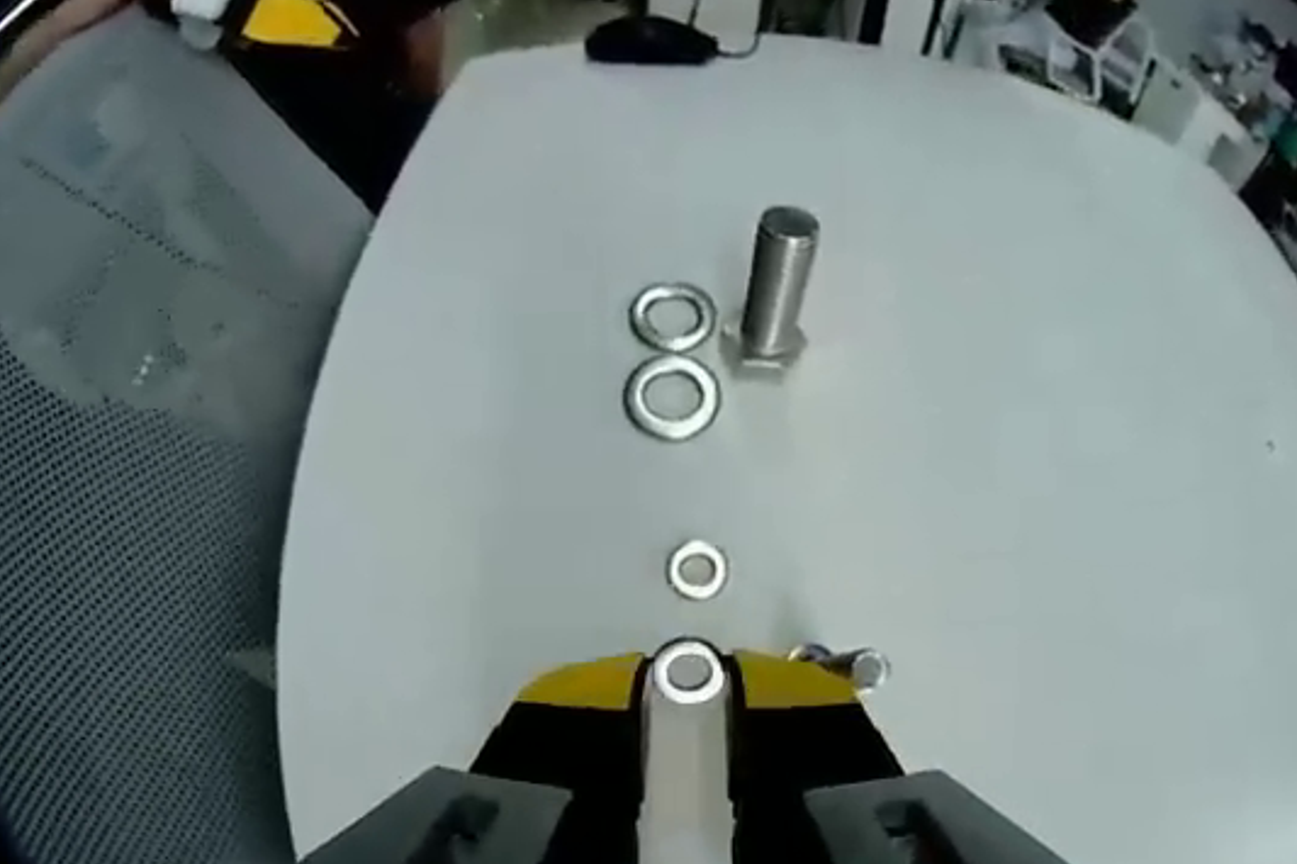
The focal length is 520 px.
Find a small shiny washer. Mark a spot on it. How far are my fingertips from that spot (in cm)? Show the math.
Where the fingertips would meet: at (713, 638), depth: about 12.8 cm
Small shiny washer: at (665, 366), depth: about 20.1 cm
Ahead = object depth - fingertip depth = 20.1 - 12.8 = 7.3 cm
Right of the fingertips: about -1.3 cm
Down from the fingertips: about -7.9 cm
Total distance = sqrt(ahead^2 + right^2 + down^2) = sqrt(7.3^2 + (-1.3)^2 + (-7.9)^2) = 10.8 cm
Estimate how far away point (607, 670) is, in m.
0.097
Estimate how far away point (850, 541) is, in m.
0.169
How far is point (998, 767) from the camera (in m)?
0.125
